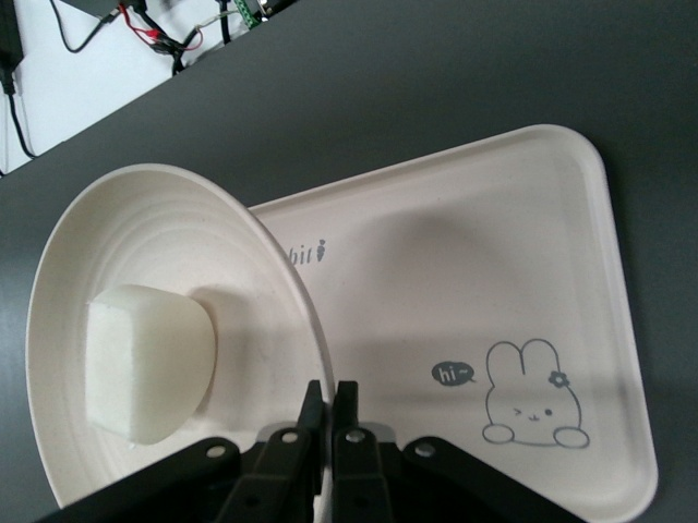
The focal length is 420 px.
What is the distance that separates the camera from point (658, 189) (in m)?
0.22

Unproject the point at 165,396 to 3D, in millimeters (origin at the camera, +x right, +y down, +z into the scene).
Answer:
(-72, 52, 163)

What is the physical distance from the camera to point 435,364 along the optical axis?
0.899 feet

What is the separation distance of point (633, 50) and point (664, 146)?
2.16 inches

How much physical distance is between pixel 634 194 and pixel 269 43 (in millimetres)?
291

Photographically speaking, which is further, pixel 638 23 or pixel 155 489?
pixel 638 23

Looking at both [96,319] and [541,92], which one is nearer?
[96,319]

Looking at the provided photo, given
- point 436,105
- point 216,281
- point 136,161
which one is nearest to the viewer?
point 216,281

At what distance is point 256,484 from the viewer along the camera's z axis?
93 millimetres

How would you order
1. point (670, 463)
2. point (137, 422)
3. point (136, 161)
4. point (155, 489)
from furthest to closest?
point (136, 161), point (670, 463), point (137, 422), point (155, 489)

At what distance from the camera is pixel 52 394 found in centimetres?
22.5

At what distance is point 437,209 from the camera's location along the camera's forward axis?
0.899ft

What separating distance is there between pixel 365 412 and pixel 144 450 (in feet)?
0.47

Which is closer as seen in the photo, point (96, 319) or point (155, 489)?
point (155, 489)

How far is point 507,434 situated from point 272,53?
1.090 feet

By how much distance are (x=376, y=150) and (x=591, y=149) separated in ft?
0.44

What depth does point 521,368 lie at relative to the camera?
24.8 centimetres

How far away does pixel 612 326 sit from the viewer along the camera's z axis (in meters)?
0.22

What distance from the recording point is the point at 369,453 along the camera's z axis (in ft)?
0.37

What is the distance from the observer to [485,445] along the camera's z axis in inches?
10.15

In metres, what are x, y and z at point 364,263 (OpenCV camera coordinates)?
(0.009, 0.000, 0.299)

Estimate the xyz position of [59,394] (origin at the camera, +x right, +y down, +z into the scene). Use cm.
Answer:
(-15.9, 7.2, 22.7)

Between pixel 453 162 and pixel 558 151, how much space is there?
61mm
